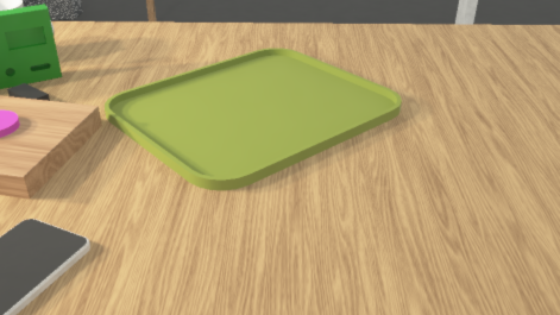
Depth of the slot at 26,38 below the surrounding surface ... 0.7 cm
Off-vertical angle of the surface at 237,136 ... 90 deg
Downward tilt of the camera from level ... 31 deg
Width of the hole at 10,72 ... 1.2 cm
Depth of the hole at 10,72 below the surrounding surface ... 0.9 cm
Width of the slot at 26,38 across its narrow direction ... 2.4 cm
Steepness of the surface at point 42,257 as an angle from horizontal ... 0 deg
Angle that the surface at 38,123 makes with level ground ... 0 deg
